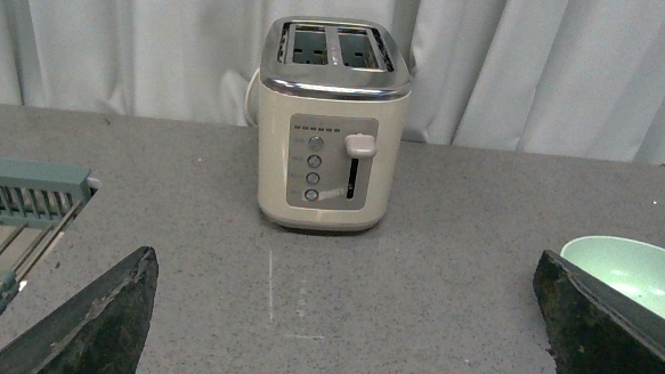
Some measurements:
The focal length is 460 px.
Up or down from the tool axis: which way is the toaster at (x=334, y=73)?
down
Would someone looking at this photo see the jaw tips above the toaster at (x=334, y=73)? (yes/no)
no
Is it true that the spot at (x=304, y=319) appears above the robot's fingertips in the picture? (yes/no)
no
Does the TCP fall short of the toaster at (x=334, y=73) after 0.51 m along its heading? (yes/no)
no
